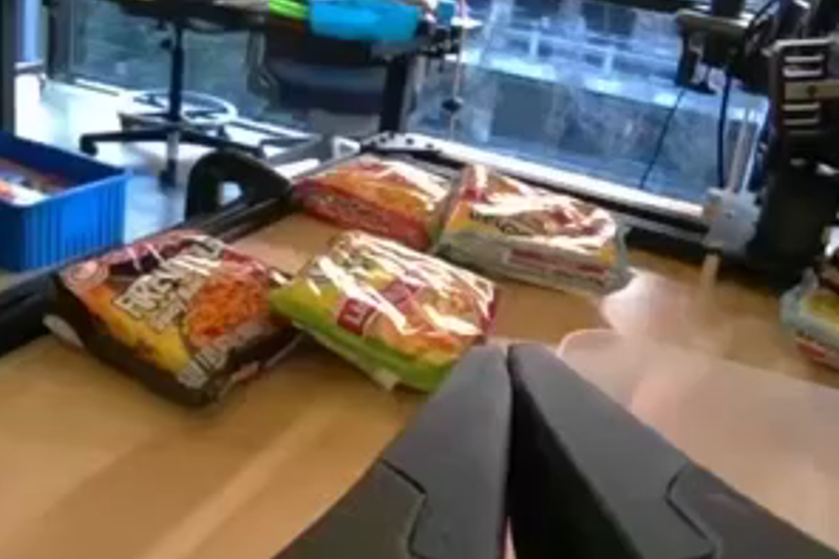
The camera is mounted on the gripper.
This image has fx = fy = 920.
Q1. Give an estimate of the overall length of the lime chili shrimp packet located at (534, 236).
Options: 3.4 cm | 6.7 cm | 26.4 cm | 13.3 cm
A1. 13.3 cm

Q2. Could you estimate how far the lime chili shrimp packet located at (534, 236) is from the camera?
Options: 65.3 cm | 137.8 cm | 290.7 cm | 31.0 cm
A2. 65.3 cm

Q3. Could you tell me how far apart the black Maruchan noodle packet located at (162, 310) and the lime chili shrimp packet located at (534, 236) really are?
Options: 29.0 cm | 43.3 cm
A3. 29.0 cm

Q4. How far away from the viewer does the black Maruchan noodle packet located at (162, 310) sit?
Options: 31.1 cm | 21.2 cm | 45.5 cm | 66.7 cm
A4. 45.5 cm

